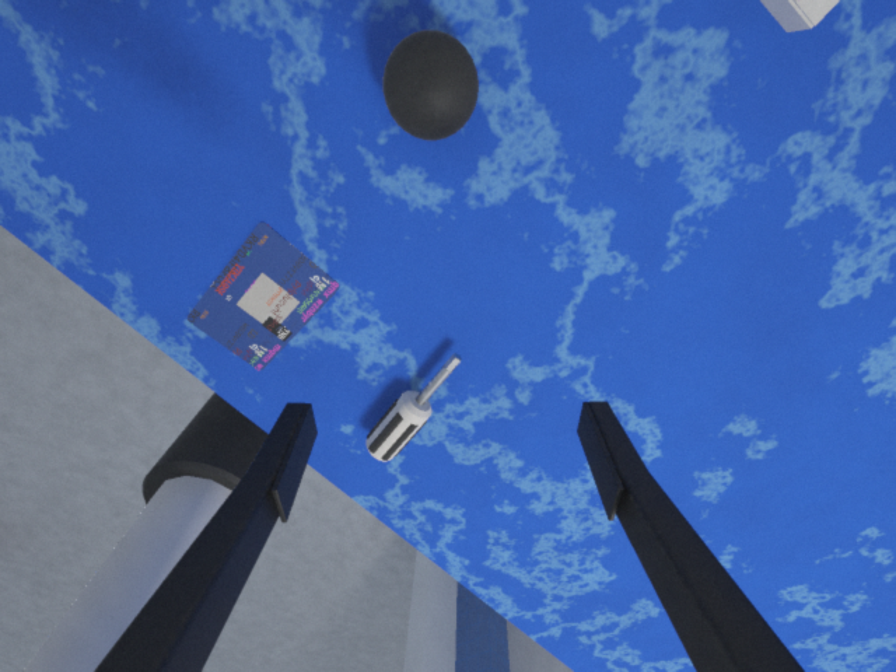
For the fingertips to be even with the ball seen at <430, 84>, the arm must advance 3.7 in.
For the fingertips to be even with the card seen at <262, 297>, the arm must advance 5.3 in.
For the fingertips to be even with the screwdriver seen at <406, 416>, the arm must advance 4.2 in.
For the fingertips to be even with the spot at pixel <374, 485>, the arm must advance 5.1 in.
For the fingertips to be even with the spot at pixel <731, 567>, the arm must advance 4.4 in.
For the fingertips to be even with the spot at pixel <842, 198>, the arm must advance 4.9 in.
